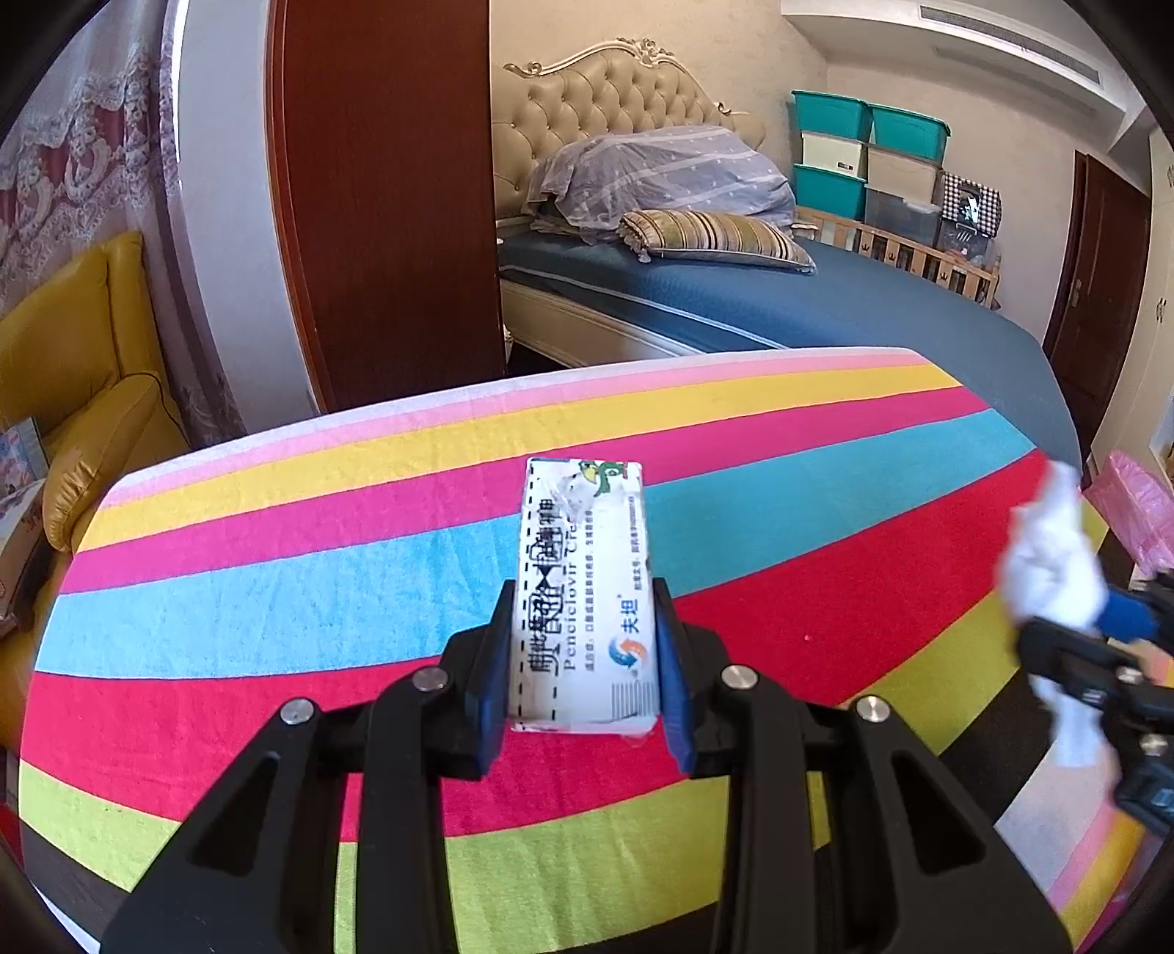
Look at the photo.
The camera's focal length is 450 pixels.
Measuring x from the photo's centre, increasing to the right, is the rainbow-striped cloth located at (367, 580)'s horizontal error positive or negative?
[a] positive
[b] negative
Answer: b
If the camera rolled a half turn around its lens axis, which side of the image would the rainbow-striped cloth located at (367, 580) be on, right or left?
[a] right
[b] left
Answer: a
